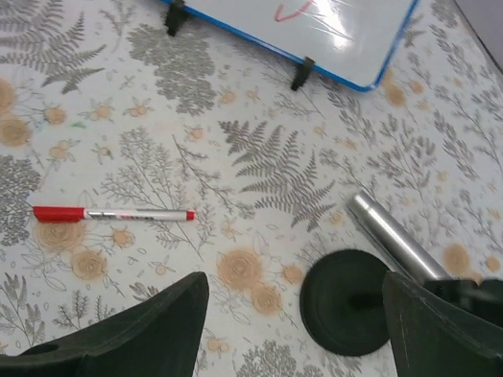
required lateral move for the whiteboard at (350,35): right
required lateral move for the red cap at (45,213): left
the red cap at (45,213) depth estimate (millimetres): 339
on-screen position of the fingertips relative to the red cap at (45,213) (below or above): below
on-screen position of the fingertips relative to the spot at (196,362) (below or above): above
